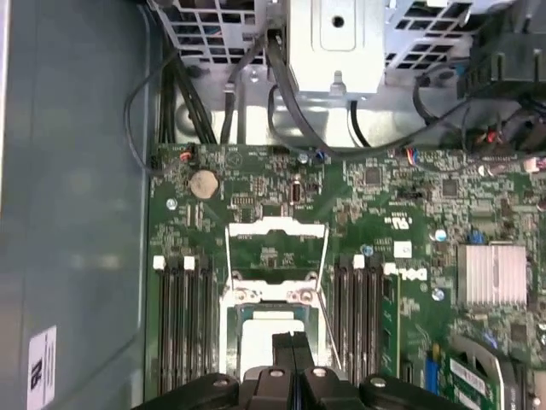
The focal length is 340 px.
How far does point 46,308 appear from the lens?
133mm

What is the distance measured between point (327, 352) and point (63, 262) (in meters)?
0.180

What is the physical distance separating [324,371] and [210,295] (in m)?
0.143

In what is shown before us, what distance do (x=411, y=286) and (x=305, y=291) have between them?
0.258 feet

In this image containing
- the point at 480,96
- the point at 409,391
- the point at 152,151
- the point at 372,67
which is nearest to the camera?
the point at 409,391

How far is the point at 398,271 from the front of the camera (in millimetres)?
246

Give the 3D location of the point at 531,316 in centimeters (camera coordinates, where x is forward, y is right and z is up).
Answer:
(24.7, 19.2, -8.0)

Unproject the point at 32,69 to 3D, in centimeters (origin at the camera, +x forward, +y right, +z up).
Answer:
(12.4, -8.8, 5.1)

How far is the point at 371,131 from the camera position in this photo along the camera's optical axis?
0.262m

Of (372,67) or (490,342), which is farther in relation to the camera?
(490,342)

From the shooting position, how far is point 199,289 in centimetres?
24.1

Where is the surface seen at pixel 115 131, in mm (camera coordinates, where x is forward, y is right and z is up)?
(194, -90, 45)

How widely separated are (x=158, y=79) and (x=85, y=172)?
0.126m

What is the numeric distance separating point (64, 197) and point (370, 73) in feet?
0.506

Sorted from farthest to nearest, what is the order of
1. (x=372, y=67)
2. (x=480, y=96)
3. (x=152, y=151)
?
(x=152, y=151) > (x=480, y=96) > (x=372, y=67)

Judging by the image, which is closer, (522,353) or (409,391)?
(409,391)

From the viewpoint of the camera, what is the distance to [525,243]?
0.250 meters

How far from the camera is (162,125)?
259mm

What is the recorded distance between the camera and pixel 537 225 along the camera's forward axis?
250mm

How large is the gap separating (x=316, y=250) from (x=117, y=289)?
5.23 inches

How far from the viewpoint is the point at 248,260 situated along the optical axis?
0.244 m

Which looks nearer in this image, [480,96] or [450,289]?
[480,96]

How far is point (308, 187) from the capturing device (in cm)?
24.5
